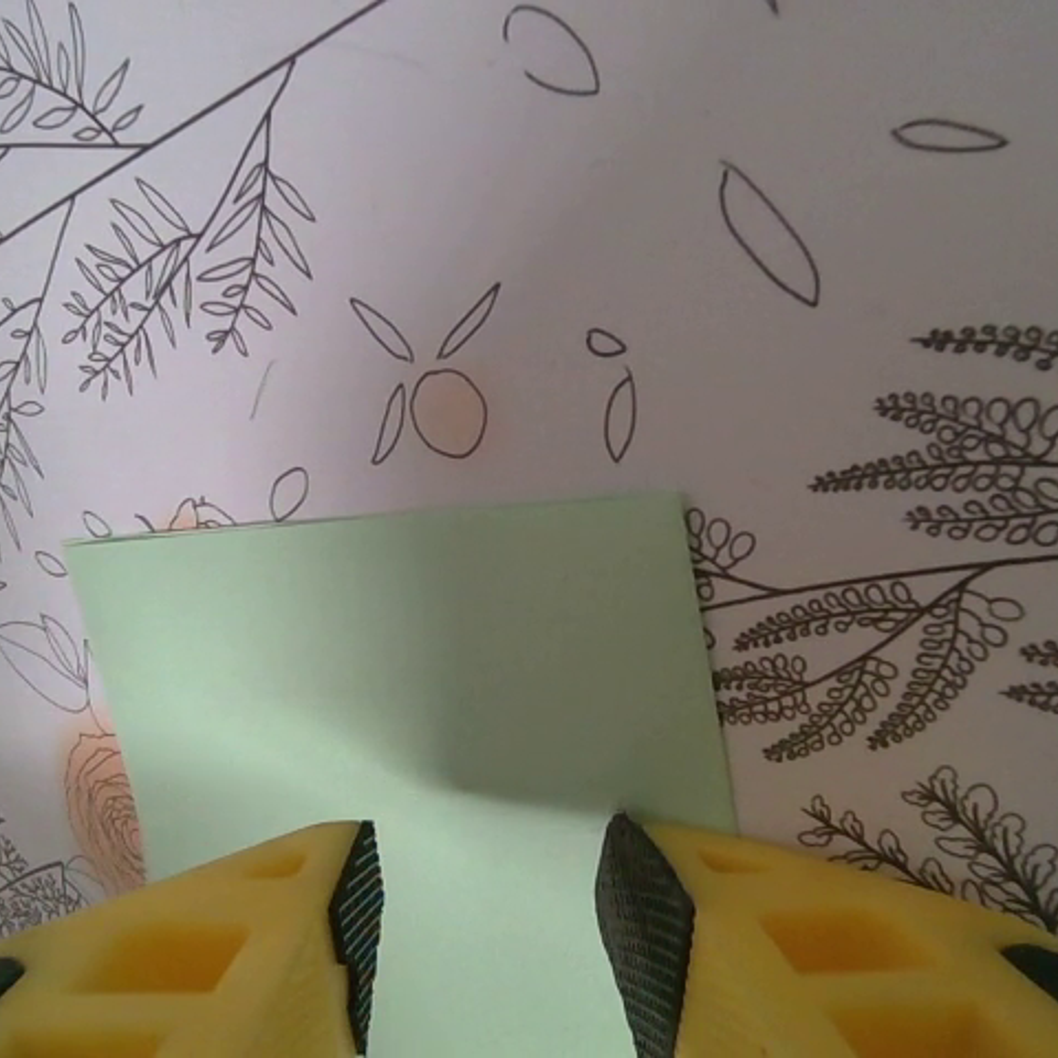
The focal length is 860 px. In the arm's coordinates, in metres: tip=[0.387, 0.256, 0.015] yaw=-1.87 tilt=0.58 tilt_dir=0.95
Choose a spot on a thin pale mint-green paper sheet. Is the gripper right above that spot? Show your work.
Thin pale mint-green paper sheet: at (474, 682)
Where the gripper would land: (529, 835)
Offset right in the picture ≈ -0.007 m
Offset up in the picture ≈ 0.018 m
Picture right, in the arm's axes = (cos(yaw), sin(yaw)) = (cos(-1.87), sin(-1.87)) = (-0.295, -0.956)
Picture up, in the arm's axes = (-sin(yaw), cos(yaw)) = (0.956, -0.295)
Move = offset right · picture right + offset up · picture up = -0.007 · (-0.295, -0.956) + 0.018 · (0.956, -0.295) = (0.019, 0.001) m
Goal = tip + move = (0.387, 0.256) + (0.019, 0.001) = (0.406, 0.257) m
Distance to move = √(0.019² + 0.001²) = 0.019 m
Lined up (within 0.02 m)? 0.019 < 0.02, so yes
